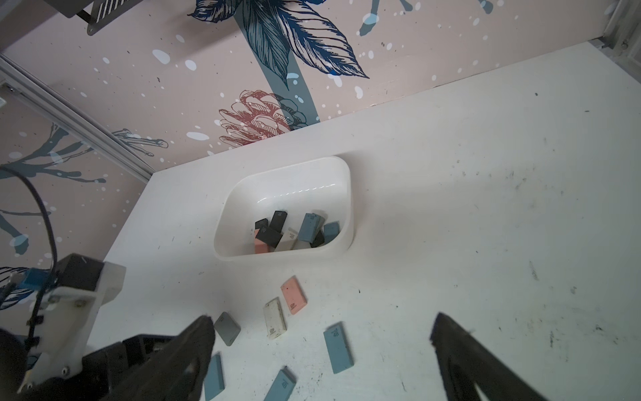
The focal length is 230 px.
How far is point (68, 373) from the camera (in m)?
0.17
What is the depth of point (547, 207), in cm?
28.8
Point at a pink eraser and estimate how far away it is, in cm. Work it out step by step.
Location: (294, 298)
Edge pixels: (286, 281), (300, 309)
Size in pixels = sqrt((300 - 286)^2 + (309 - 281)^2) = 31 px
Physical size: about 4.5 cm
Depth = focal length * physical size / size in pixels = 230 * 4.5 / 31 = 33.4 cm
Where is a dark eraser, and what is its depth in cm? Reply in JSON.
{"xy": [279, 218], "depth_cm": 42.7}
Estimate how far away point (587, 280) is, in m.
0.24
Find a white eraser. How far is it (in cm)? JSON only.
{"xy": [272, 311], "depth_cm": 33.9}
